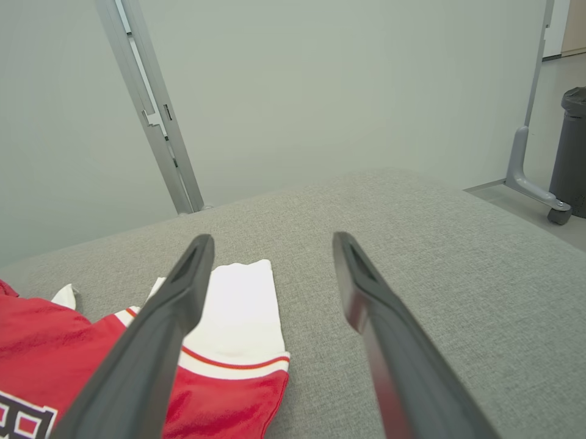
Relative to the camera, the garment @ (11, 341) sits at a depth of 197mm.
Relative to the camera, point (528, 311) sits at a depth of 240mm.
Relative to the camera, point (264, 352) sits at a depth of 217mm.
